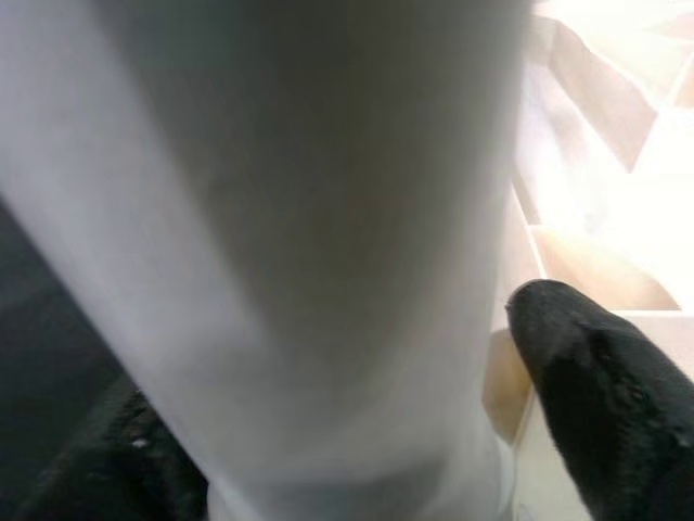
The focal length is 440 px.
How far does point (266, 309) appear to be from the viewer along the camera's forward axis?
0.060 m

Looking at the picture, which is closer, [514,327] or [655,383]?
[655,383]

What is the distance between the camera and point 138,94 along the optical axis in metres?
0.048

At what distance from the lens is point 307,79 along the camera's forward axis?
48mm

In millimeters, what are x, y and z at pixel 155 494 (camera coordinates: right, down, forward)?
(-28, 35, 64)

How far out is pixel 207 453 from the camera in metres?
0.068

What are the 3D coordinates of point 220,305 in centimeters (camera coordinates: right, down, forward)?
(-1.7, 0.7, 6.0)

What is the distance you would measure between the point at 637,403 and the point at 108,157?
78mm

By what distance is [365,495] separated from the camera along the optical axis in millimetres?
65

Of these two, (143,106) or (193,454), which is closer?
(143,106)

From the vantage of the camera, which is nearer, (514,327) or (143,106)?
(143,106)

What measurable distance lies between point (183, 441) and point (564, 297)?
0.074m

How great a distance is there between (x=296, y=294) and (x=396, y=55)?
0.032m

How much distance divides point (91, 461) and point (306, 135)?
0.174ft

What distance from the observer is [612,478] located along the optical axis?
0.063 metres

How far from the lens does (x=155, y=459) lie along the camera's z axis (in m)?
0.063

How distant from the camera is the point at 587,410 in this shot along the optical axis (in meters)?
0.071

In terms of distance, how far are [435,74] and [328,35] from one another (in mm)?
14

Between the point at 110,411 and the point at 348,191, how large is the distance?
0.161 feet

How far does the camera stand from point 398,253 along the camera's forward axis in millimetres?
60

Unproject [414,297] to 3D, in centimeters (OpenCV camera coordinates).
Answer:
(1.0, 0.6, 6.4)
